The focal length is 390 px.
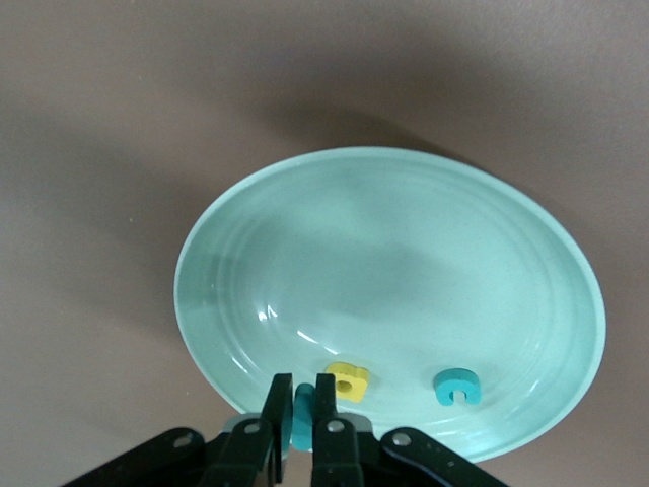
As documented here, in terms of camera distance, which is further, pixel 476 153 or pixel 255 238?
pixel 255 238

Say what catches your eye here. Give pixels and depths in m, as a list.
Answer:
- green plate [385, 254]: 0.184 m

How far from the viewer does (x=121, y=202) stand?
20.0 cm

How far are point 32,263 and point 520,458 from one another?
0.326 metres

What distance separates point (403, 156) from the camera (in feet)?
0.475

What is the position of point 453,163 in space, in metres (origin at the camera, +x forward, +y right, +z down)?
(0.142, 0.046, -0.030)

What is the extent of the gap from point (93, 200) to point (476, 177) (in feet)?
0.608

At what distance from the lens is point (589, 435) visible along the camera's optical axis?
0.226 m

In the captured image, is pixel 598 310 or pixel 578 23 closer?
pixel 578 23

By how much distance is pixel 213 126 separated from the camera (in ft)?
0.554

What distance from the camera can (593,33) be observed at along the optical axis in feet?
0.421

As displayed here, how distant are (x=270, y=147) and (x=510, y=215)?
0.104m

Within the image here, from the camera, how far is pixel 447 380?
211mm

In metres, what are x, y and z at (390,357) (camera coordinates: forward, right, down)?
(0.217, 0.035, 0.061)

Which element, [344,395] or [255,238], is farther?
[344,395]

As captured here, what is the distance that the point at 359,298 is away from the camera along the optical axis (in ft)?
0.658

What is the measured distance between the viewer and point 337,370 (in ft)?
0.731

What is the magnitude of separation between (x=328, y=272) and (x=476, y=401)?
0.109 metres
